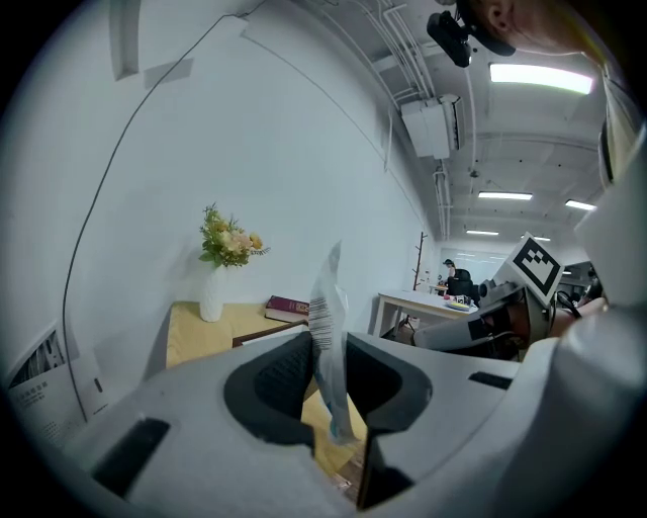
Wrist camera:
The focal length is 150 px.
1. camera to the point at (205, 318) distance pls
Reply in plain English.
Around 36.7 cm.
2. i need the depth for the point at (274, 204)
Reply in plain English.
Around 63.8 cm.
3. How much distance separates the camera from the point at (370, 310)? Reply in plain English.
Roughly 140.7 cm from the viewpoint.
